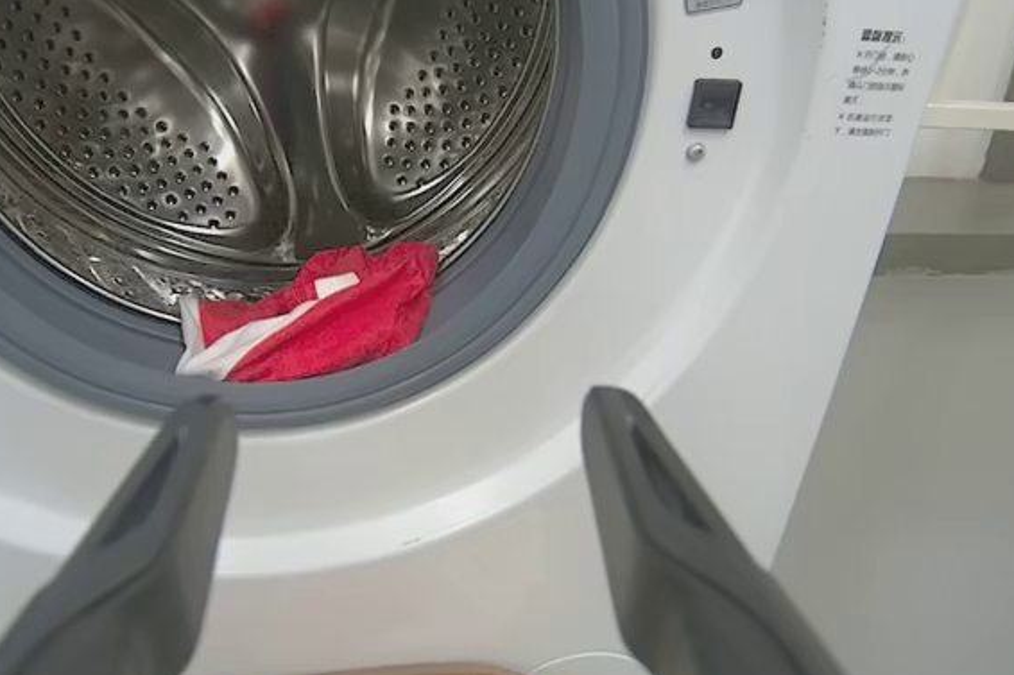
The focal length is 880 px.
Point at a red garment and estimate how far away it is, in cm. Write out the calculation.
Position in the image: (359, 323)
Opposite edges: (184, 338), (429, 293)
Size in pixels = √((429 - 184)² + (338 - 293)²) = 249 px
Real size ≈ 12.4 cm
Distance = focal length × real size / size in pixels = 880 × 12.4 / 249 = 43.8 cm
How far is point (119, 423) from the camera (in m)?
0.410
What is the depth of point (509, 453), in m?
0.453
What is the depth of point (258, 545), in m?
0.450
